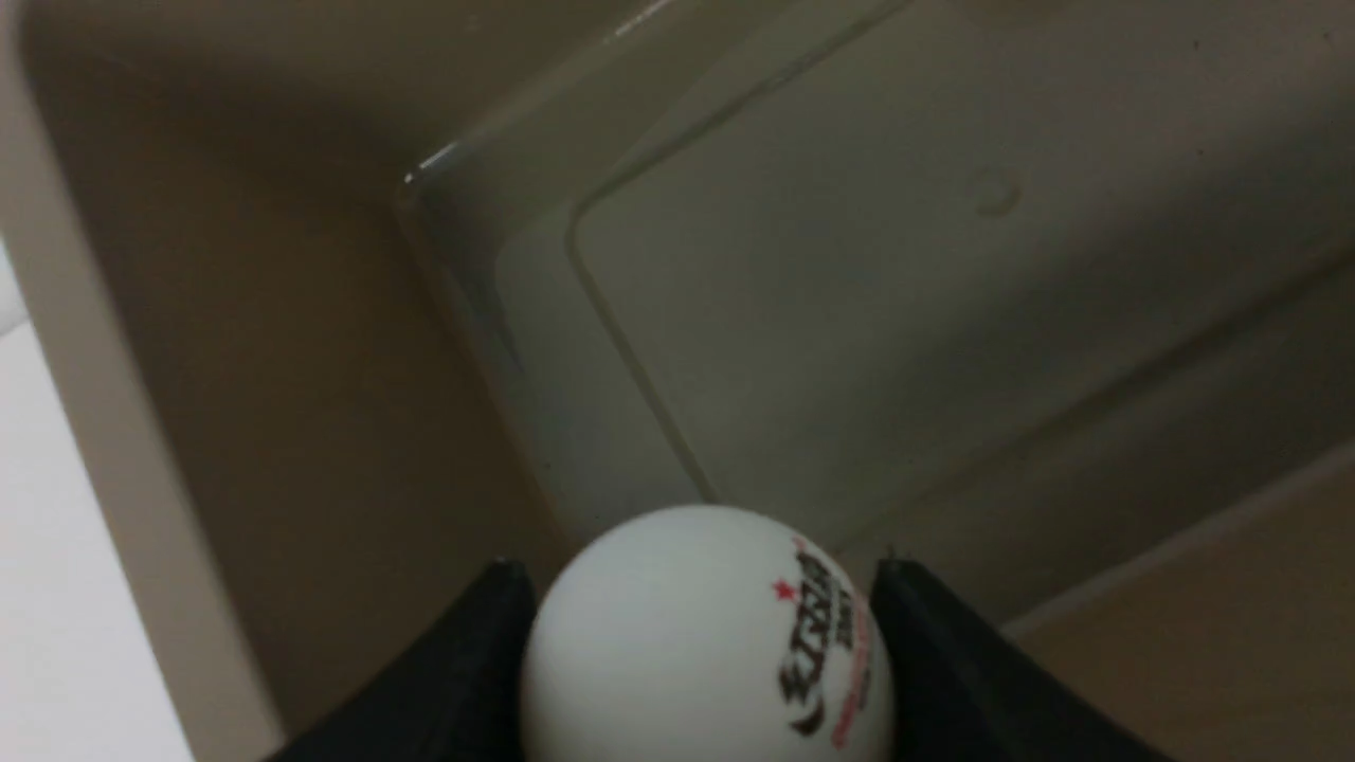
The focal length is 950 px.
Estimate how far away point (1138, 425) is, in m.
0.19
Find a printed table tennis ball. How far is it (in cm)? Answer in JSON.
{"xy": [707, 659], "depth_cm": 8.5}
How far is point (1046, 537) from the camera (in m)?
0.19
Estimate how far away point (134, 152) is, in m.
0.16
